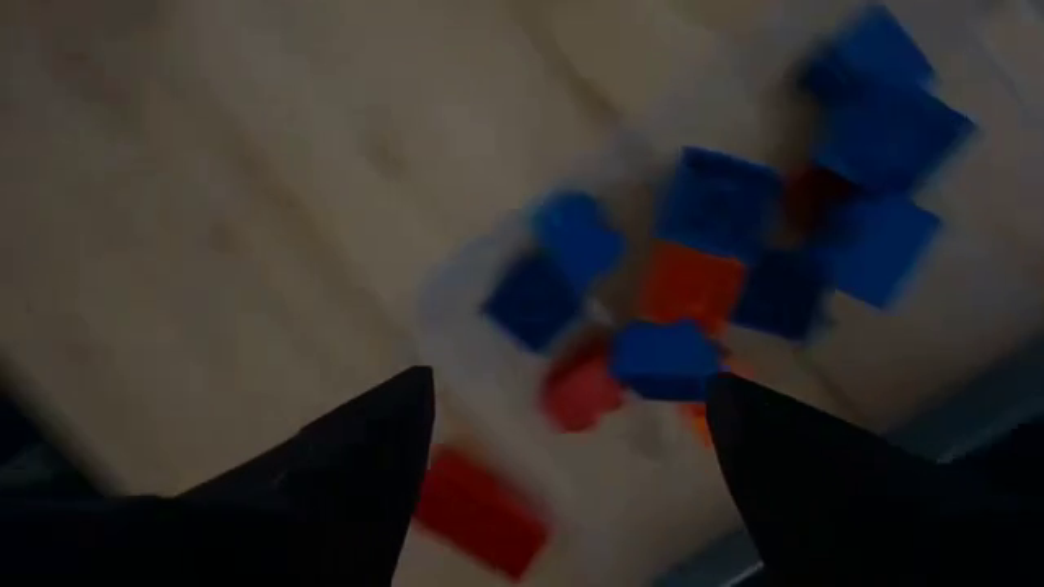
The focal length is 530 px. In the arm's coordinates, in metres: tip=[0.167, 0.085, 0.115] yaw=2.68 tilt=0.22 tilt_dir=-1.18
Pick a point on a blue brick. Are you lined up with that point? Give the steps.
Blue brick: at (530, 304)
Where the gripper would land: (595, 293)
Offset right in the picture ≈ -0.026 m
Offset up in the picture ≈ -0.007 m
Picture right, in the arm's axes = (cos(yaw), sin(yaw)) = (cos(2.68), sin(2.68)) = (-0.895, 0.445)
Picture up, in the arm's axes = (-sin(yaw), cos(yaw)) = (-0.445, -0.895)
Move = offset right · picture right + offset up · picture up = -0.026 · (-0.895, 0.445) + (-0.007) · (-0.445, -0.895) = (0.026, -0.005) m
New position = tip + move = (0.167, 0.085) + (0.026, -0.005) = (0.193, 0.080) m
Distance to move = √(0.026² + (-0.005)²) = 0.026 m
Lined up (within 0.02 m)? 0.026 ≥ 0.02, so no
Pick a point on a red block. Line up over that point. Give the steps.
Red block: at (468, 511)
Where the gripper would land: (595, 293)
Offset right in the picture ≈ -0.054 m
Offset up in the picture ≈ -0.109 m
Picture right, in the arm's axes = (cos(yaw), sin(yaw)) = (cos(2.68), sin(2.68)) = (-0.895, 0.445)
Picture up, in the arm's axes = (-sin(yaw), cos(yaw)) = (-0.445, -0.895)
Move = offset right · picture right + offset up · picture up = -0.054 · (-0.895, 0.445) + (-0.109) · (-0.445, -0.895) = (0.097, 0.074) m
New position = tip + move = (0.167, 0.085) + (0.097, 0.074) = (0.264, 0.159) m
Distance to move = √(0.097² + 0.074²) = 0.122 m
Already lined up (within 0.02 m)? 0.122 ≥ 0.02, so no
